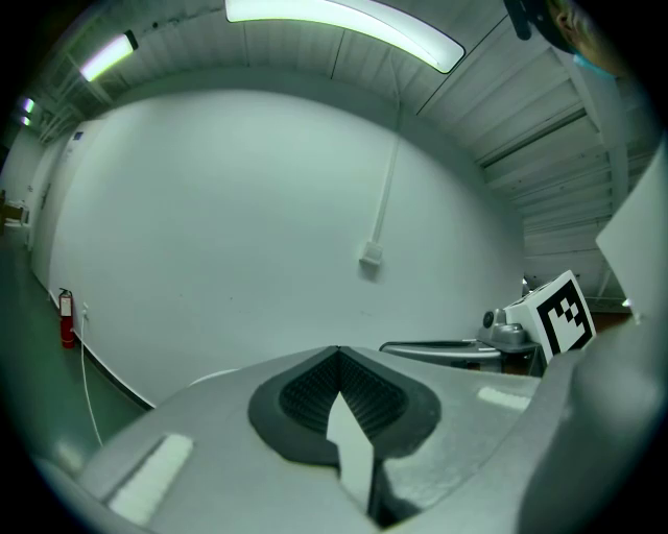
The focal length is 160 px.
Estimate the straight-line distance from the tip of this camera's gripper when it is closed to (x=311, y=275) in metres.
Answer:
0.539

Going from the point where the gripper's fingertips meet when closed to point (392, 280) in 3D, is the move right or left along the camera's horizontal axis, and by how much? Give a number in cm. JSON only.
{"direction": "right", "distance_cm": 26.1}

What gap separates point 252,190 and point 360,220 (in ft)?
1.642

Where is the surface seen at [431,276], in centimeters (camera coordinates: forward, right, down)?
(77.7, 51.6, 4.7)

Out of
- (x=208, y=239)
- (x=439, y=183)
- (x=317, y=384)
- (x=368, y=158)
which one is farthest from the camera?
(x=439, y=183)

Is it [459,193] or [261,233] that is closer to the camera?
[261,233]

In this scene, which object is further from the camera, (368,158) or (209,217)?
(368,158)

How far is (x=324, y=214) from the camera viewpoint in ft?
2.162

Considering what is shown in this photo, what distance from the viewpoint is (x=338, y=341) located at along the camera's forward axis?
25.60 inches

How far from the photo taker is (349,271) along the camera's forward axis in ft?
2.210

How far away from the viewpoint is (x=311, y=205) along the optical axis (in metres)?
0.649

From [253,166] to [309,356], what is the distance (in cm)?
81.2

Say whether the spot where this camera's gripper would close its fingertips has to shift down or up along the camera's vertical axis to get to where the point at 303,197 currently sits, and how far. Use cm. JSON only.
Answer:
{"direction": "up", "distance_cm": 36.1}

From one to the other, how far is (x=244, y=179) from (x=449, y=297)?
123.5 centimetres

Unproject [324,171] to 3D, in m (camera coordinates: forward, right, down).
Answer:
(0.666, -0.057, -0.453)

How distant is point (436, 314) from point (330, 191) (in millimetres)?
857

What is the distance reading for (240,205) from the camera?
583 millimetres

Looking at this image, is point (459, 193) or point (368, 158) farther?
point (459, 193)

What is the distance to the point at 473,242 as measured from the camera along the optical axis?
884 millimetres

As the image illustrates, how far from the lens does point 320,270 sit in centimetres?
64.7

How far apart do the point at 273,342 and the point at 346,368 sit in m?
0.611

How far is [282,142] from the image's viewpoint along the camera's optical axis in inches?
24.74

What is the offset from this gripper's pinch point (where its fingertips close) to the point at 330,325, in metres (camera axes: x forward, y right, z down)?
(0.536, -0.033, 0.192)

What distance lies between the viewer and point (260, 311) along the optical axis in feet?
1.923

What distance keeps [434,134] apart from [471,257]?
0.962 meters

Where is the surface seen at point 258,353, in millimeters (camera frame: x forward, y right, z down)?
(572, -325, 354)

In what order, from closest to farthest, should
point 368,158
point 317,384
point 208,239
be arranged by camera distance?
point 317,384
point 208,239
point 368,158
